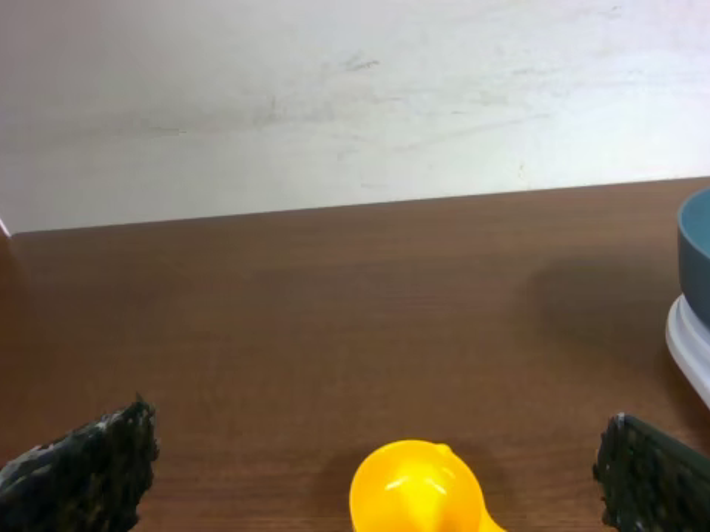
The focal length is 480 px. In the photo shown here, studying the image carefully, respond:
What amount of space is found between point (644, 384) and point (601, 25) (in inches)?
15.72

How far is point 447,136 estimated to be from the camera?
0.577 m

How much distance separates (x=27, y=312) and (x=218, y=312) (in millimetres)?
209

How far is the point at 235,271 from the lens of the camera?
518mm

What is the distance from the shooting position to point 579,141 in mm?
565

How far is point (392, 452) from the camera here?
0.839ft

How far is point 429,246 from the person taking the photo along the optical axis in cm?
51.1

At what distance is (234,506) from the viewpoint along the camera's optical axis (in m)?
0.277

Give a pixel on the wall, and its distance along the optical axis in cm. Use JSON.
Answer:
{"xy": [354, 102], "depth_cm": 56.8}

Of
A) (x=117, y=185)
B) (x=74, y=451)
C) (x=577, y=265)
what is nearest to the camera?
(x=74, y=451)

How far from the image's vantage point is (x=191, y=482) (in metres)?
0.295

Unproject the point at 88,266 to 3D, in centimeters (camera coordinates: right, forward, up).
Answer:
(-30.9, 57.6, -0.1)

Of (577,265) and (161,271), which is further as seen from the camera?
(161,271)

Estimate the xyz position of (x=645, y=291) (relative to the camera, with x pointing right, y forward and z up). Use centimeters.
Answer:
(24.8, 39.2, -2.2)

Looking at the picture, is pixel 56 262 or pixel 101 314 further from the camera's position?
pixel 56 262

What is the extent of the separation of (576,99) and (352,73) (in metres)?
0.261

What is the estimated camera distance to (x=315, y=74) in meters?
0.556

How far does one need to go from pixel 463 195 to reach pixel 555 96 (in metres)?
0.157
